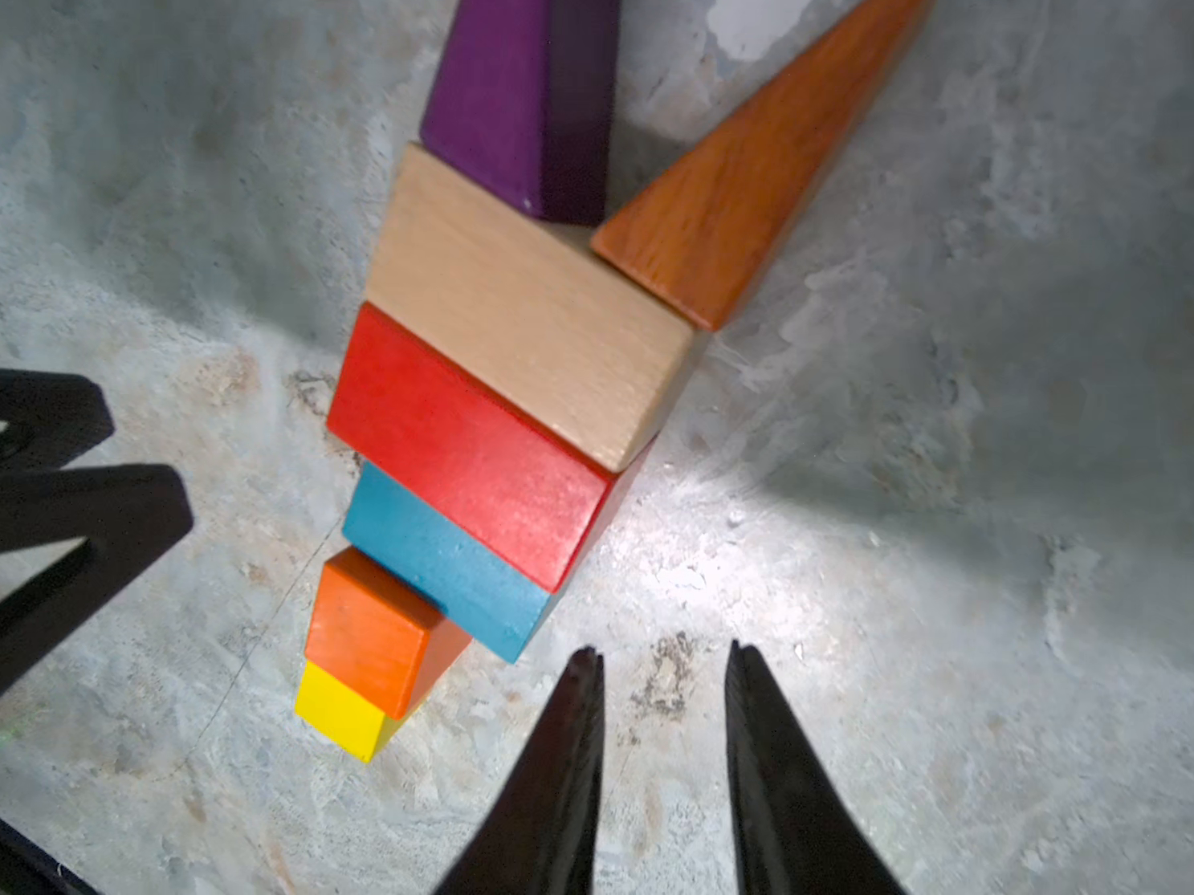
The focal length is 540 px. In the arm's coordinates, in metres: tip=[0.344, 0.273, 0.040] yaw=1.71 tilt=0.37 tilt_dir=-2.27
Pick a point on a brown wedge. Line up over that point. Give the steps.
Brown wedge: pixel (755, 172)
Where the gripper would land: (694, 610)
Offset right in the image ≈ 0.013 m
Offset up in the image ≈ 0.085 m
Image right, in the arm's axes = (cos(yaw), sin(yaw)) = (cos(1.71), sin(1.71)) = (-0.139, 0.990)
Image up, in the arm's axes = (-sin(yaw), cos(yaw)) = (-0.990, -0.139)
Move = offset right * image right + offset up * image up = 0.013 * (-0.139, 0.990) + 0.085 * (-0.990, -0.139) = (-0.086, 0.001) m
Goal = tip + move = (0.344, 0.273) + (-0.086, 0.001) = (0.258, 0.274) m
Length of the move = sqrt((-0.086)^2 + 0.001^2) = 0.086 m
Lined up before the move (within 0.02 m)? 0.086 >= 0.02, so no
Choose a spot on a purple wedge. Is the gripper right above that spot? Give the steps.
Purple wedge: pixel (517, 75)
Where the gripper would land: (694, 610)
Offset right in the image ≈ -0.023 m
Offset up in the image ≈ 0.099 m
Image right, in the arm's axes = (cos(yaw), sin(yaw)) = (cos(1.71), sin(1.71)) = (-0.139, 0.990)
Image up, in the arm's axes = (-sin(yaw), cos(yaw)) = (-0.990, -0.139)
Move = offset right * image right + offset up * image up = -0.023 * (-0.139, 0.990) + 0.099 * (-0.990, -0.139) = (-0.095, -0.037) m
Goal = tip + move = (0.344, 0.273) + (-0.095, -0.037) = (0.249, 0.236) m
Length of the move = sqrt((-0.095)^2 + (-0.037)^2) = 0.102 m
Lined up (within 0.02 m)? 0.102 >= 0.02, so no
